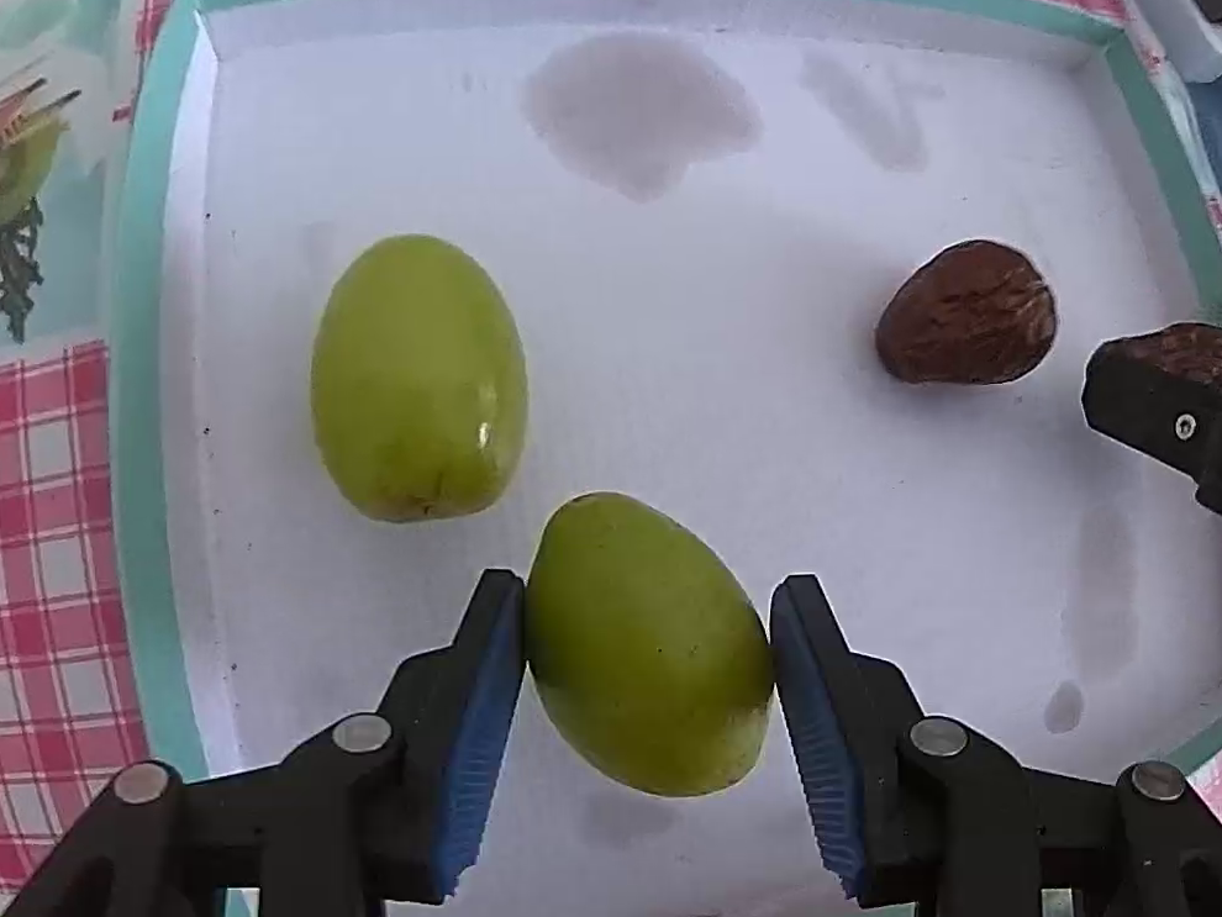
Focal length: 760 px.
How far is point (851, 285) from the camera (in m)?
0.178
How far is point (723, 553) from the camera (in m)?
0.155
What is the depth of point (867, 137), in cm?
19.2
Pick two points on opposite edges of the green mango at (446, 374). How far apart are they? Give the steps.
Real size ≈ 3.6 cm
Opposite edges: (311, 387), (524, 367)
Size in pixels = √((524 - 311)² + (387 - 367)²) = 214 px
